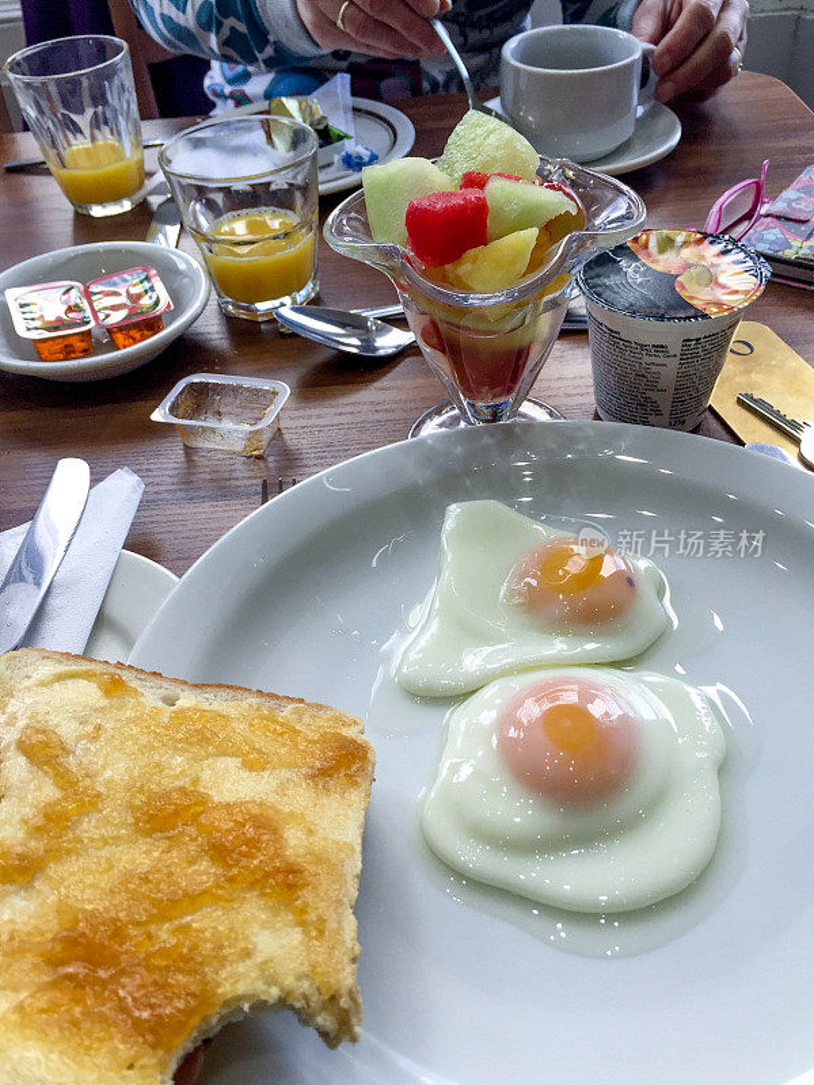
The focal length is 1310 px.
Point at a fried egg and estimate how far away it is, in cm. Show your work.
Pixel: (579, 787)
Edge pixels: (425, 800), (715, 779)
Span in pixels = √((715 - 425)² + (800 - 779)²) = 291 px
Physical span ≈ 9.3 cm
Depth = focal length · physical span / span in pixels = 1310 · 9.3 / 291 = 41.9 cm
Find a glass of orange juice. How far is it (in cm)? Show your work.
Pixel: (248, 206)
Edge pixels: (227, 117), (273, 315)
Span in pixels = √((273 - 227)² + (315 - 117)²) = 203 px
Physical span ≈ 9.6 cm
Depth = focal length · physical span / span in pixels = 1310 · 9.6 / 203 = 62.0 cm
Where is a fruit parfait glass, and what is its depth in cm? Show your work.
Pixel: (485, 259)
Edge pixels: (476, 422), (490, 118)
Span in pixels = √((490 - 476)² + (422 - 118)²) = 304 px
Physical span ≈ 11.3 cm
Depth = focal length · physical span / span in pixels = 1310 · 11.3 / 304 = 48.7 cm
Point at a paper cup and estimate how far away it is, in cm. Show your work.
Pixel: (665, 322)
Edge pixels: (622, 421), (706, 233)
Span in pixels = √((706 - 622)² + (421 - 233)²) = 206 px
Physical span ≈ 7.8 cm
Depth = focal length · physical span / span in pixels = 1310 · 7.8 / 206 = 49.6 cm
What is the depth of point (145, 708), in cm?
40.6
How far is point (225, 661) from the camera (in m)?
0.452
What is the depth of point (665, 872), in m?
0.399
